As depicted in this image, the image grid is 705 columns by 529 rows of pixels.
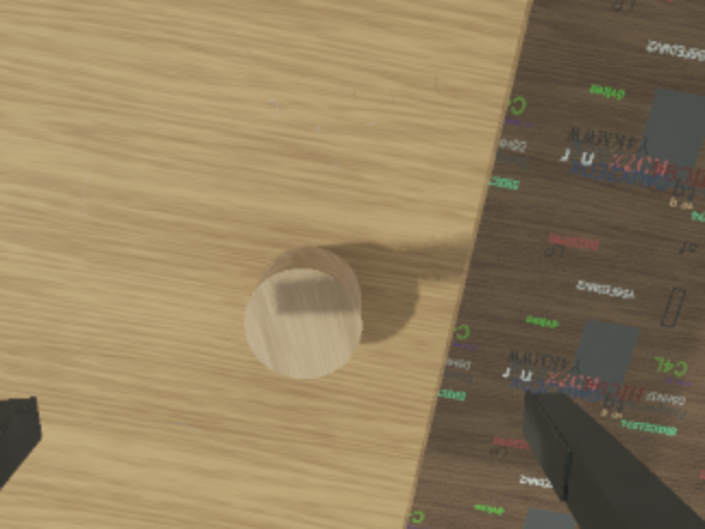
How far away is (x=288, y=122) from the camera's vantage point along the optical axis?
199 millimetres

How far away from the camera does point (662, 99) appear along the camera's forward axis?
2.986 feet

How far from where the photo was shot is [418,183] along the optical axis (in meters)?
0.20

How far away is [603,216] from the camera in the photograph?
0.96m

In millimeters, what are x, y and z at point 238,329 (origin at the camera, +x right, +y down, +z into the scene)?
(-40, 23, 218)

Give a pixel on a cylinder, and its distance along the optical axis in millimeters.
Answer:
(305, 314), 190 millimeters

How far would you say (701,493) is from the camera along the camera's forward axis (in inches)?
42.70

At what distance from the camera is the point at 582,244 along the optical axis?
0.97 m

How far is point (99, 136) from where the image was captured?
0.20 m

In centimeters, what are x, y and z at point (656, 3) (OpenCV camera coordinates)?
(40.3, -34.7, 87.6)

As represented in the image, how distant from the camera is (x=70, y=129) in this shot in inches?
7.86
